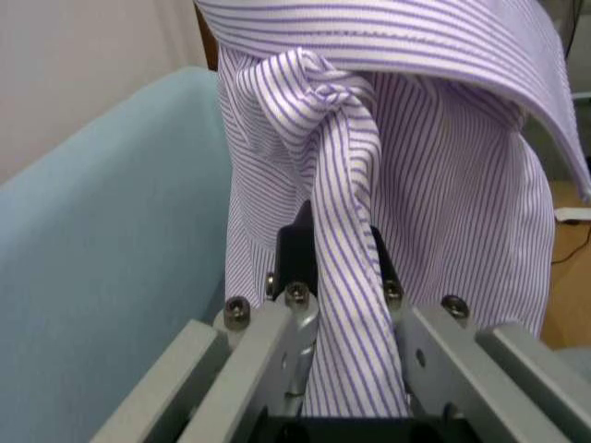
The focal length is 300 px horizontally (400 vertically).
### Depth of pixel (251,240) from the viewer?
It's about 0.189 metres away.

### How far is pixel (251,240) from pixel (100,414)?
0.454 metres or so.

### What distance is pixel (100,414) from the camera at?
Approximately 0.469 metres.

